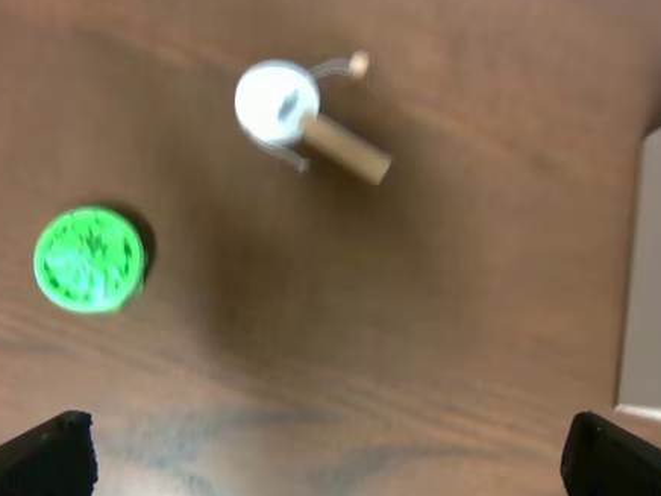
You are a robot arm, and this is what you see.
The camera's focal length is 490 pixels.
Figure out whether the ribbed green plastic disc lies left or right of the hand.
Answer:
Pretty sure it's left.
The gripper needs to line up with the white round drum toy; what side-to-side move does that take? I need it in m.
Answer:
Maybe 0.027m left.
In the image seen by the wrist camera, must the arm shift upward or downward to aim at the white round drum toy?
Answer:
Nudge it up.
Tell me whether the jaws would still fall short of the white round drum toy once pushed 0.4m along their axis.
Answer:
No.
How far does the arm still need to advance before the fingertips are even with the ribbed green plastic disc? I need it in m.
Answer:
Roughly 0.149m ahead of the tips.
